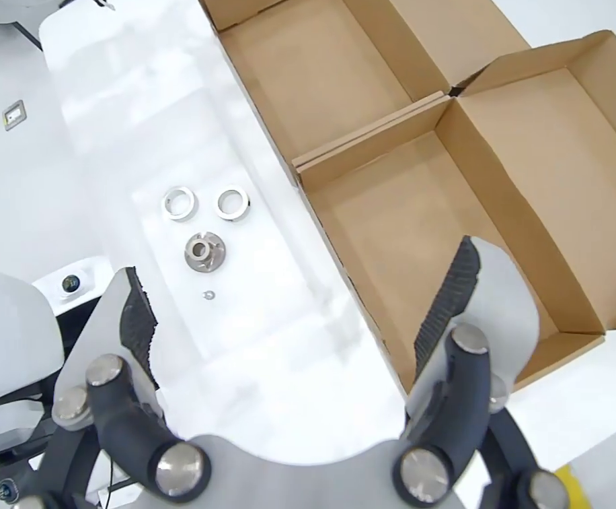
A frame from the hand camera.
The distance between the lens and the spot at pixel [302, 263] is 0.434 m.
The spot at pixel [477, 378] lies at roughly 0.074 m from the camera.
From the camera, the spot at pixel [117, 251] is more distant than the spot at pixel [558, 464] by 0.093 m.
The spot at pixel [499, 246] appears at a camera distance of 0.409 m.
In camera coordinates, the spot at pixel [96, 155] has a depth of 0.488 m.
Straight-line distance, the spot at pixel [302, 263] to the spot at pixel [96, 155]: 0.362 m.
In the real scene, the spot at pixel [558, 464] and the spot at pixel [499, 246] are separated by 0.270 m, point to point.
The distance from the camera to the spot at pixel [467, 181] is 0.427 m.
